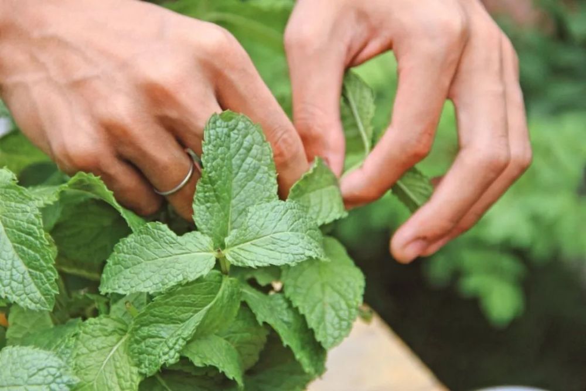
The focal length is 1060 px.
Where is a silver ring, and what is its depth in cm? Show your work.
Location: (180, 184)
Endpoints: (162, 195), (194, 165)
Apparent size = sqrt((194 - 162)^2 + (195 - 165)^2) = 44 px
Physical size ≈ 1.6 cm
Distance from the camera = focal length * physical size / apparent size = 1060 * 1.6 / 44 = 38.5 cm
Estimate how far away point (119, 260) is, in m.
0.342
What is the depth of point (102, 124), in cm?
36.9
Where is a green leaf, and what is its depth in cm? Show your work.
Location: (232, 174)
Endpoints: (217, 247), (244, 116)
Apparent size = sqrt((244 - 217)^2 + (247 - 116)^2) = 134 px
Physical size ≈ 4.5 cm
Distance from the camera = focal length * physical size / apparent size = 1060 * 4.5 / 134 = 35.6 cm
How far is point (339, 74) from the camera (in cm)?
42.0
